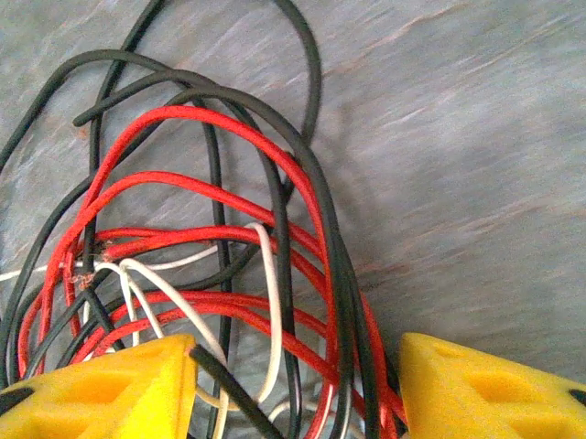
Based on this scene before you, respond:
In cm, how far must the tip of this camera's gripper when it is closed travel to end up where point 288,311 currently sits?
1.2

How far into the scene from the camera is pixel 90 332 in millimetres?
129

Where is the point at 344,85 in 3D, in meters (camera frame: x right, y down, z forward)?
(0.013, -0.035, 0.095)

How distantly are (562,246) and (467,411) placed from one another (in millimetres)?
46

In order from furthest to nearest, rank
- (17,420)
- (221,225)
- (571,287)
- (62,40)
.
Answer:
(62,40), (221,225), (571,287), (17,420)

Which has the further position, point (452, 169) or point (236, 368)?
point (236, 368)

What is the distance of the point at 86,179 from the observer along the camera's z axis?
0.417 ft

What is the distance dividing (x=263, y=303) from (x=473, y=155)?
67mm

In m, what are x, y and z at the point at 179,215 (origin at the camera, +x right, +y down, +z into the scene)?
(-0.039, 0.000, 0.118)

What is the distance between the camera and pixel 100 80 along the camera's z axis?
0.417 ft

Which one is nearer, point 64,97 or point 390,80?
point 390,80

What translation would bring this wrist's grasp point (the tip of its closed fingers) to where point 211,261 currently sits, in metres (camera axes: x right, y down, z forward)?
(-0.028, -0.021, 0.021)

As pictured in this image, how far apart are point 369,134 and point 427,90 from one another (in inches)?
0.68

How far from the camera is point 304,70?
9.9cm

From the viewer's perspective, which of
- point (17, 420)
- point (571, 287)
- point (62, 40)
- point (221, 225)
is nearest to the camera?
point (17, 420)

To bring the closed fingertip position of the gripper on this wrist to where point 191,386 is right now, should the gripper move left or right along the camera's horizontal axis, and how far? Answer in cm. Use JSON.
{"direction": "left", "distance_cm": 2.7}

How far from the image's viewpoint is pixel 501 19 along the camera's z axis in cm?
8.1

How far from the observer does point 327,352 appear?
91mm

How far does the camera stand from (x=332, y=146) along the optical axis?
0.319 feet

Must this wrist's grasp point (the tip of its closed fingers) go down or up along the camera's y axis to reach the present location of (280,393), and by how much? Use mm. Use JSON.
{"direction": "down", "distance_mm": 18}

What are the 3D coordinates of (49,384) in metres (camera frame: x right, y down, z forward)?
(-0.046, 0.031, 0.066)

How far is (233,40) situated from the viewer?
106 mm

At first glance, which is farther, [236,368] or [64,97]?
[64,97]

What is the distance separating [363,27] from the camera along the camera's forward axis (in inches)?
3.63

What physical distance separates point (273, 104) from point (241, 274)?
5.2 cm

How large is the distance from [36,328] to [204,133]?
0.115 m

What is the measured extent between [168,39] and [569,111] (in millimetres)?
113
